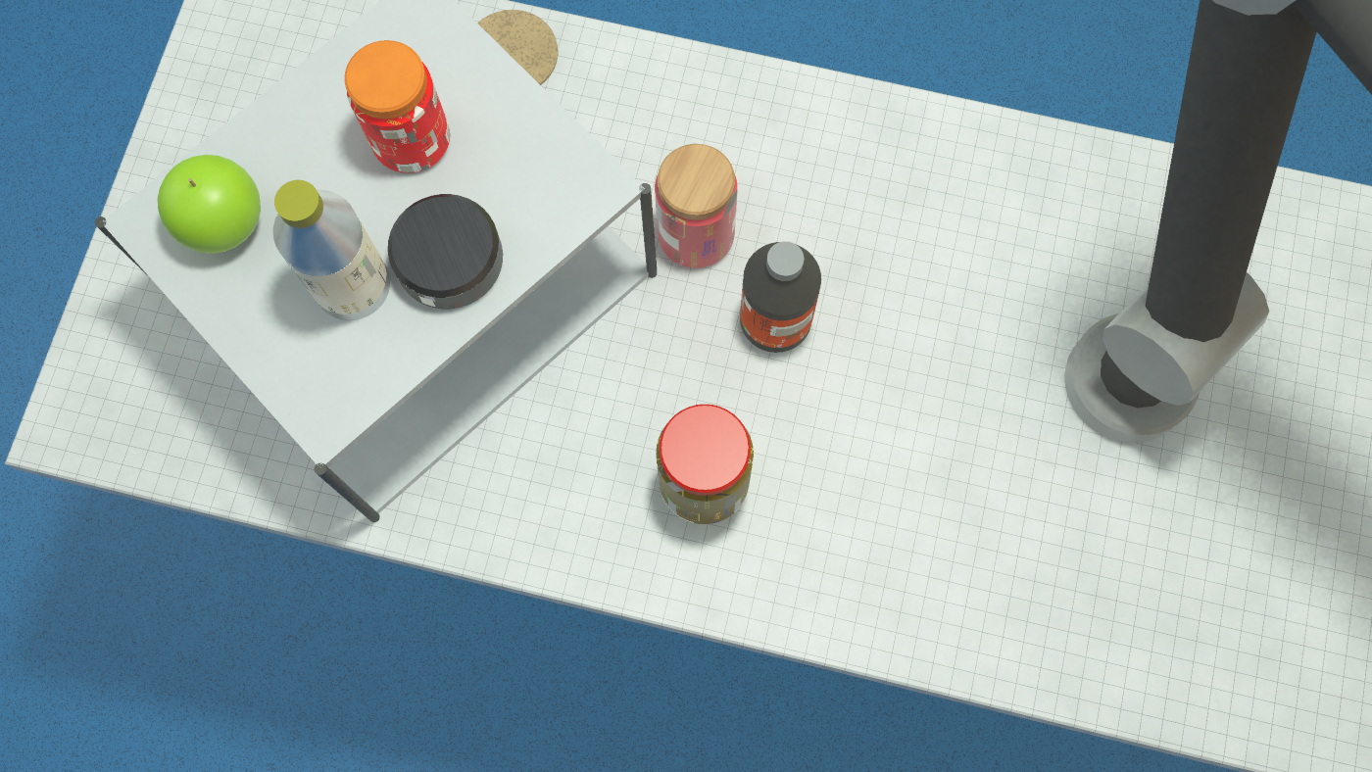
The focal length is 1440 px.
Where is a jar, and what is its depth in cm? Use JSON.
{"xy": [397, 106], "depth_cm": 105.0}
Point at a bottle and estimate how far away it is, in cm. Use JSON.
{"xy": [329, 251], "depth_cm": 100.2}
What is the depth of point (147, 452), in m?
1.285
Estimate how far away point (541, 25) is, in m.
1.398
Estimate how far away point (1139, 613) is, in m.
1.239
